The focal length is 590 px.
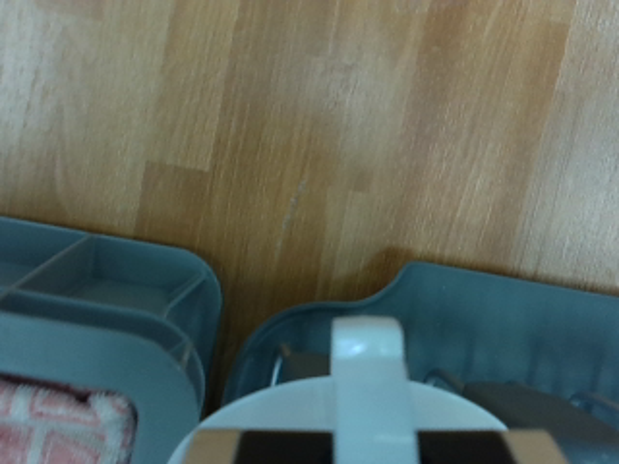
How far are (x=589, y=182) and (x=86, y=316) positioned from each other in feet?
0.76

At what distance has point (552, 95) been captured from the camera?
0.28m

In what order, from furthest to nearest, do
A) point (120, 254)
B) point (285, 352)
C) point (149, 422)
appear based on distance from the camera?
point (120, 254)
point (285, 352)
point (149, 422)

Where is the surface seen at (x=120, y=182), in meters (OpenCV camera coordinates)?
(-0.087, -0.021, 0.261)

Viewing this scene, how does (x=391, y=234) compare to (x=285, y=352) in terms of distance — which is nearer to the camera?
(x=285, y=352)

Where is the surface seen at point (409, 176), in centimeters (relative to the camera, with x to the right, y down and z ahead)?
(4.2, -2.5, 27.5)

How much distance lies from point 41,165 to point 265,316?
118 mm

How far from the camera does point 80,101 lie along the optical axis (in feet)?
0.83

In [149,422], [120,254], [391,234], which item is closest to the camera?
[149,422]

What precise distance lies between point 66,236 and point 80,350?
0.364ft

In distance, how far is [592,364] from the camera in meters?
0.28

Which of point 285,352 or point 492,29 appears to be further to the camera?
point 492,29

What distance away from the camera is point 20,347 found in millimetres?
149

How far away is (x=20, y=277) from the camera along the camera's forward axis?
232 mm

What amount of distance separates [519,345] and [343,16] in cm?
16.7

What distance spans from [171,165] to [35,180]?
5.7 centimetres

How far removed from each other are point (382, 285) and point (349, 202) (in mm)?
43

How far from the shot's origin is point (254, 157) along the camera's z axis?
0.27m

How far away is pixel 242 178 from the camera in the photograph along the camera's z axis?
0.27 meters

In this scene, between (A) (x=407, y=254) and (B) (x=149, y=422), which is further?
(A) (x=407, y=254)

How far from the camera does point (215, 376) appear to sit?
278mm

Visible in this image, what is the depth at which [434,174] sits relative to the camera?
0.28 metres

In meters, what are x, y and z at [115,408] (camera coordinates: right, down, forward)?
(-0.053, 0.046, 0.156)
